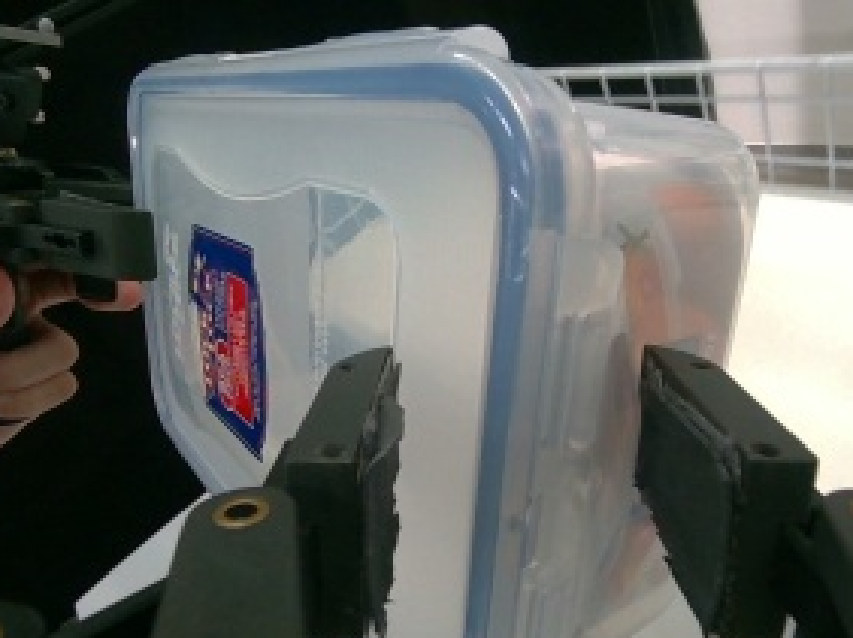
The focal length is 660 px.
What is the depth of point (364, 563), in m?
0.07
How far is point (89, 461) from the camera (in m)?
1.17
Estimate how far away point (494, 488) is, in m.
0.09
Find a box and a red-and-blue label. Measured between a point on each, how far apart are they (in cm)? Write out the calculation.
Box: pixel (482, 225), depth ≈ 9.0 cm
Red-and-blue label: pixel (225, 279), depth ≈ 20.2 cm
Difference across the image ≈ 7.6 cm
Depth difference = 20.2 - 9.0 = 11.2 cm
Distance = sqrt(difference across the image^2 + depth difference^2) = sqrt(7.6^2 + 11.2^2) = 13.5 cm
